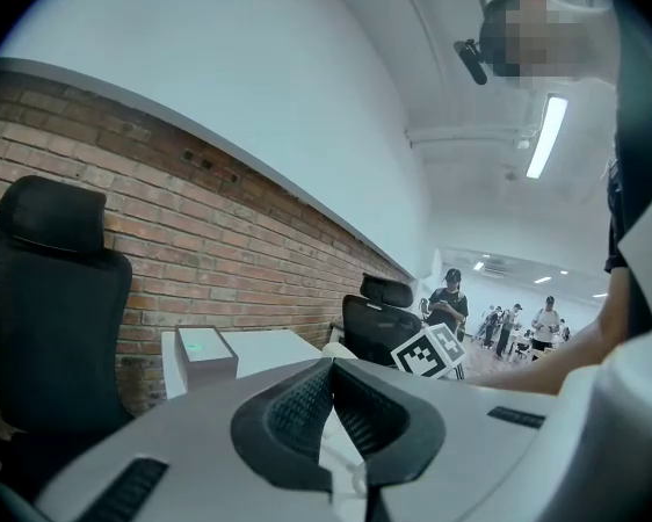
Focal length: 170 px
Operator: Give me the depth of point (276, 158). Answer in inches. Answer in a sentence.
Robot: Point (276, 158) appears at a camera distance of 24.4 inches.
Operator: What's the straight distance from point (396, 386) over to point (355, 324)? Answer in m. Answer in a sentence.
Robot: A straight line from point (396, 386) to point (355, 324) would be 1.085 meters long.
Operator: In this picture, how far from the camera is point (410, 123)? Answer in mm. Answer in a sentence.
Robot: Looking through the camera, point (410, 123) is about 1737 millimeters away.
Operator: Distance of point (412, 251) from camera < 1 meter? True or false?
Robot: false
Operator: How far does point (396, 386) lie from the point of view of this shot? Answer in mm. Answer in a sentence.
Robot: In this image, the depth of point (396, 386) is roughly 63 millimeters.
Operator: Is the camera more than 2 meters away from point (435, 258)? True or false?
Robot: true
